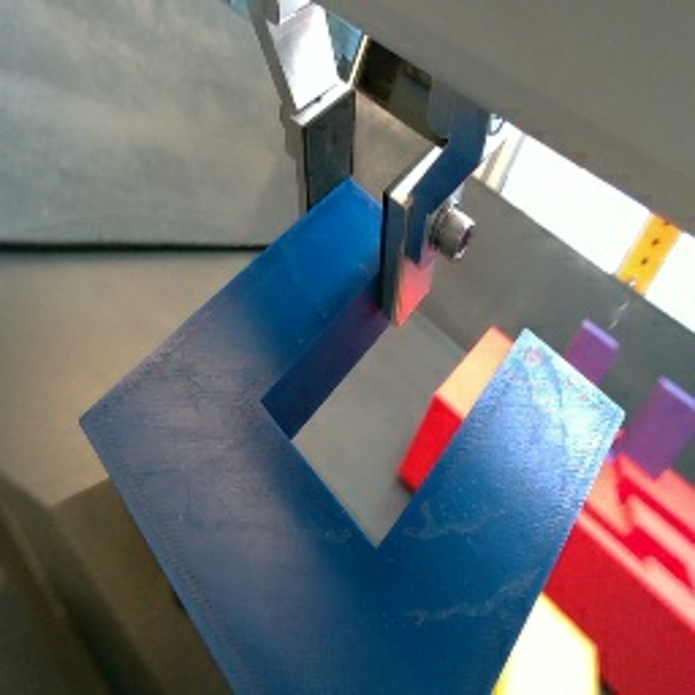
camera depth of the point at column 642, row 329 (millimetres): 472
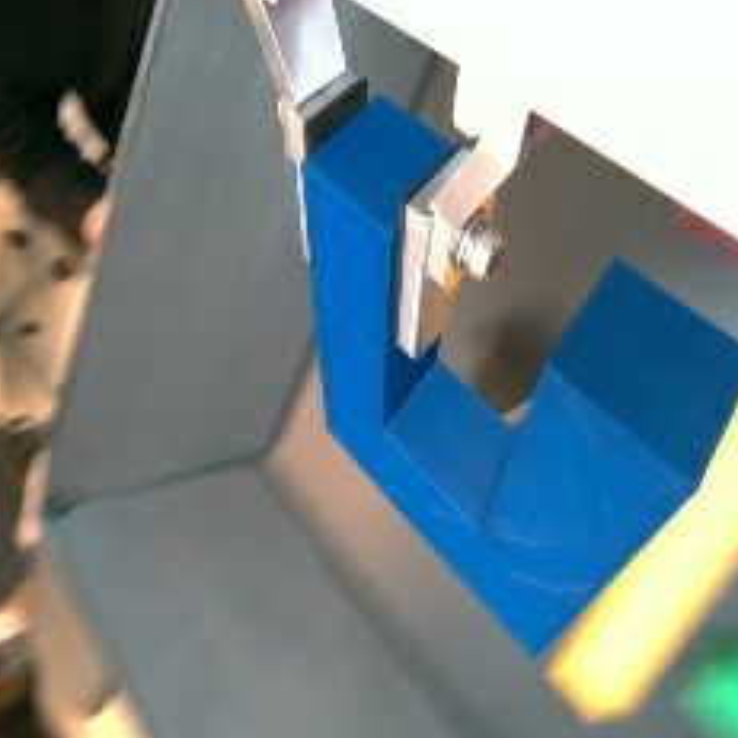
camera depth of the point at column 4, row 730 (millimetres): 2719
